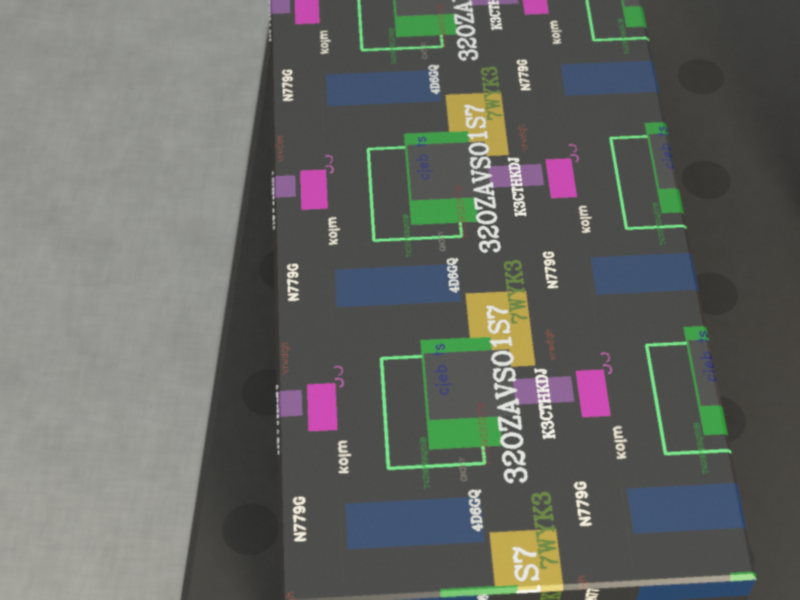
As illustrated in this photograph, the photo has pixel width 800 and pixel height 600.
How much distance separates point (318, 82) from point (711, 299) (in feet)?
0.35

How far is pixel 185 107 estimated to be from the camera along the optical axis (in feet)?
4.65

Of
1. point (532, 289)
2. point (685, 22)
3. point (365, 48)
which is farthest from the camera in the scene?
point (685, 22)

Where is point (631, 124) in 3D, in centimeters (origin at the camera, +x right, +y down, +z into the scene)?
(5.2, -3.9, 34.5)

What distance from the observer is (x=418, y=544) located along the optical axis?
11.40 inches

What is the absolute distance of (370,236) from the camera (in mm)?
328

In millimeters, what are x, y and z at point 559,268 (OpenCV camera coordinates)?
(34, -7, 324)

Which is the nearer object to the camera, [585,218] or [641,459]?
[641,459]

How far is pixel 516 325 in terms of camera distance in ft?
1.04

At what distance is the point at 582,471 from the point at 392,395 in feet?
0.13

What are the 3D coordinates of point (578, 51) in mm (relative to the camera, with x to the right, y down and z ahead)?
(41, -58, 357)

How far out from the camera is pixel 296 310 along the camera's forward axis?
1.043ft

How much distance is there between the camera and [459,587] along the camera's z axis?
11.22 inches

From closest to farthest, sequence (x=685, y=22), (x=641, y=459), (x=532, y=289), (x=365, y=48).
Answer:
(x=641, y=459), (x=532, y=289), (x=365, y=48), (x=685, y=22)

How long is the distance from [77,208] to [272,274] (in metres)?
1.02

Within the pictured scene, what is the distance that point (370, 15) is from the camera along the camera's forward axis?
1.191 ft

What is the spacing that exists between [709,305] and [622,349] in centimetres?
6.2

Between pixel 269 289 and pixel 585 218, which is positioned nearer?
pixel 585 218

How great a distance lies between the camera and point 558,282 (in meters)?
0.32

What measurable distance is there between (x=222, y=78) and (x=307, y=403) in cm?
116.3

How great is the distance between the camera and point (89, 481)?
47.62 inches

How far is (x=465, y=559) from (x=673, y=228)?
89mm

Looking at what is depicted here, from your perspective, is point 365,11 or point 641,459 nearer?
point 641,459
